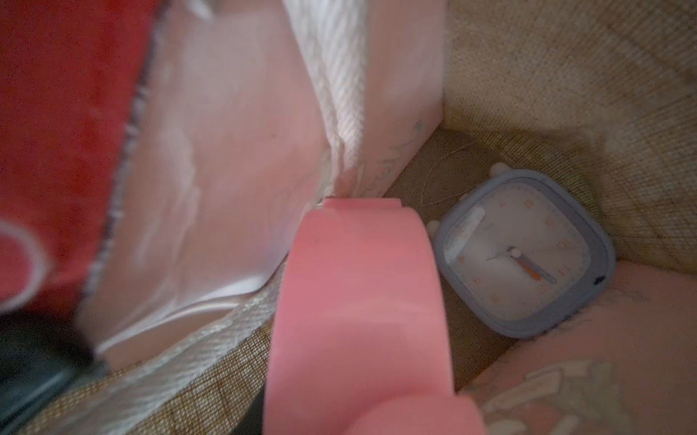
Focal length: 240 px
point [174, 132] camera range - 2 in
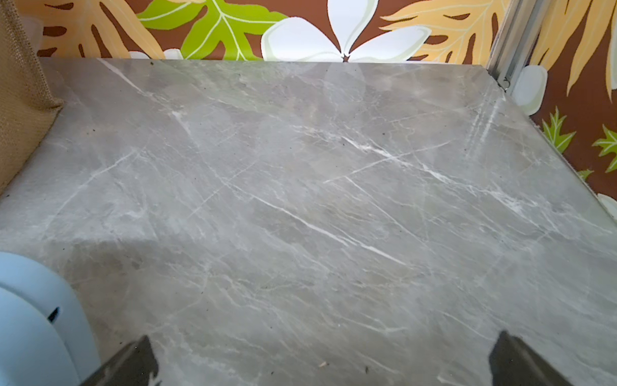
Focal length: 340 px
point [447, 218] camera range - 10 in
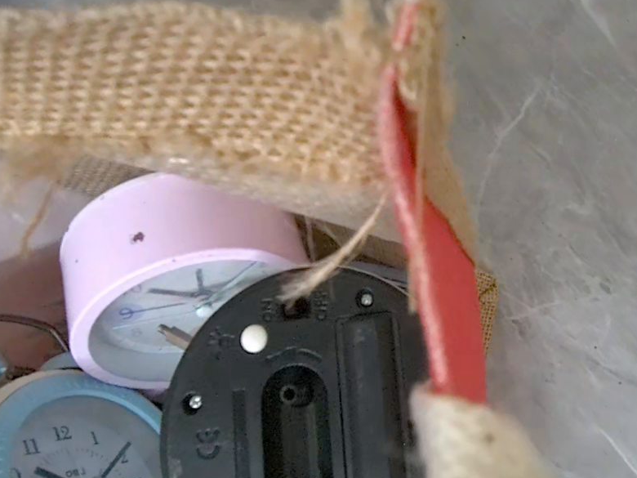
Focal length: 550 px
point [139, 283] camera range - 7 in
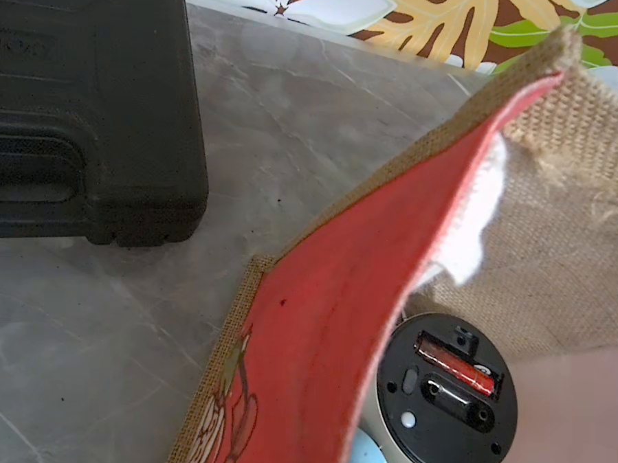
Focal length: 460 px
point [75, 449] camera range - 10 in
